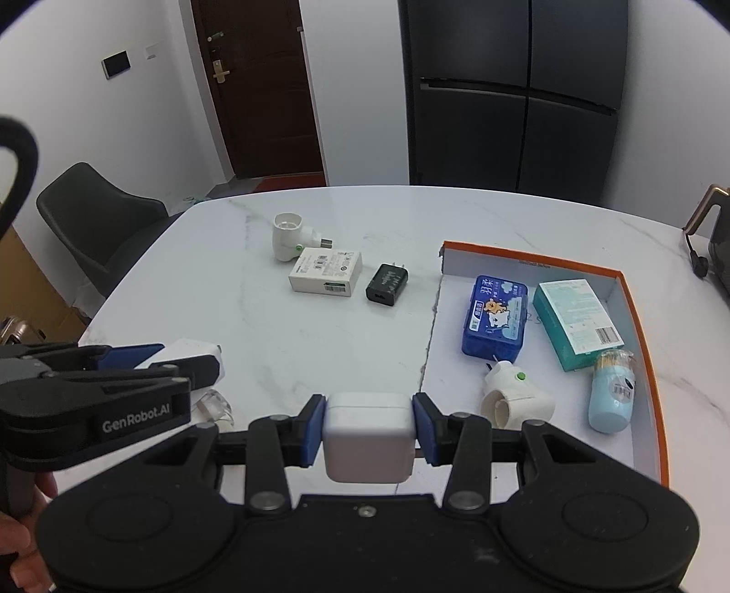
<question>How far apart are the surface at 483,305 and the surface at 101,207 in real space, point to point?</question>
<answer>Best guess: 1421 millimeters.</answer>
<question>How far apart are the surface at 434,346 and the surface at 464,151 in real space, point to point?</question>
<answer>Best guess: 1116 millimeters.</answer>
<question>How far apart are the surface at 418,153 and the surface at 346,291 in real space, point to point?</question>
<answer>Best guess: 1061 millimeters.</answer>
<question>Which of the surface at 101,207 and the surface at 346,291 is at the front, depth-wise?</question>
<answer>The surface at 346,291 is closer to the camera.</answer>
